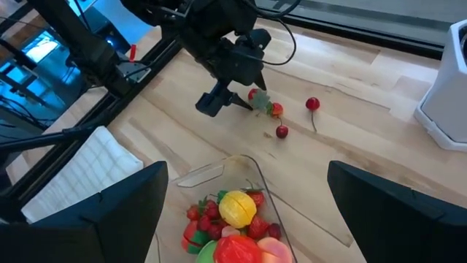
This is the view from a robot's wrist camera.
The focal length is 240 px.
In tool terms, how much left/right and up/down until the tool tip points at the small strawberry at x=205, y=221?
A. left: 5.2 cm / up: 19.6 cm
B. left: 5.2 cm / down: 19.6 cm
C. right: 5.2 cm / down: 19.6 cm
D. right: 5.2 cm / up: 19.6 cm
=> B
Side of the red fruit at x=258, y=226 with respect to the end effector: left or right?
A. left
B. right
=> B
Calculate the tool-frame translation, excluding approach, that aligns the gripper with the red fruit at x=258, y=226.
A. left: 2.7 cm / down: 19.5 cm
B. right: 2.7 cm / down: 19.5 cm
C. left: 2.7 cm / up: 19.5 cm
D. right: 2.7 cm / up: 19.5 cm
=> B
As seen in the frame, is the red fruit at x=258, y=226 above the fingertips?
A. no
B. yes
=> A
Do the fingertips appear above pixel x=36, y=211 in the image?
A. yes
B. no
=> A
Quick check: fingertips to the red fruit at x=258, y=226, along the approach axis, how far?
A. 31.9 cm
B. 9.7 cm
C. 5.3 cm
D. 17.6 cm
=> D
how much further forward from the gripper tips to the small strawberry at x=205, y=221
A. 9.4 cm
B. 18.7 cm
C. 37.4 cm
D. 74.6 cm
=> B
